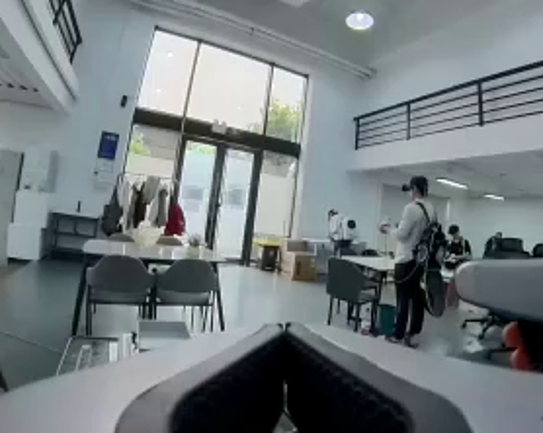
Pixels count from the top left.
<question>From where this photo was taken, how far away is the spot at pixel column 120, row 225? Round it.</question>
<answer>4.7 m.</answer>
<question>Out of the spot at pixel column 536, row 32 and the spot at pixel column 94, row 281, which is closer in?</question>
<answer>The spot at pixel column 94, row 281.</answer>
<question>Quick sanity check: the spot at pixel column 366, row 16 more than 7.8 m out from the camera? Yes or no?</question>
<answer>No.</answer>
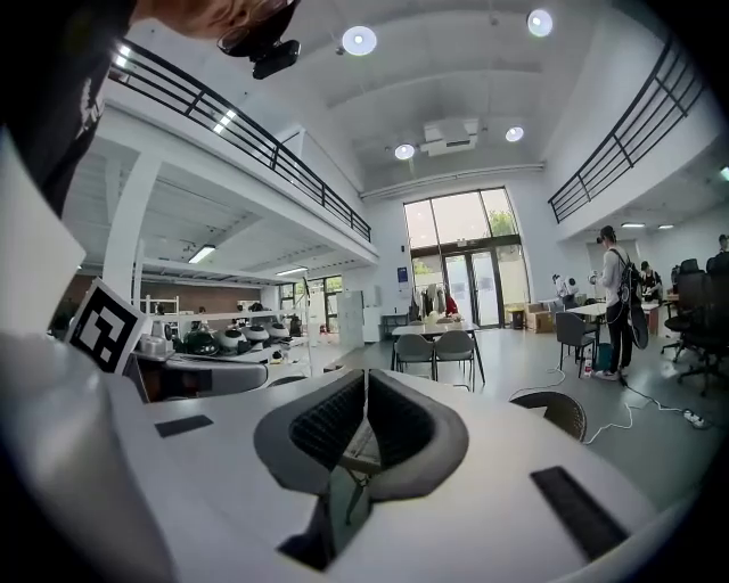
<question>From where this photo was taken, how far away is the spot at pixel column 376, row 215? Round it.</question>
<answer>6.0 m.</answer>
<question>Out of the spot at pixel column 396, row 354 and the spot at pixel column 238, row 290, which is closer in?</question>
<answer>The spot at pixel column 396, row 354.</answer>
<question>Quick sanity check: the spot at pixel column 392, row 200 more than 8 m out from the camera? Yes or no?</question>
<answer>No.</answer>
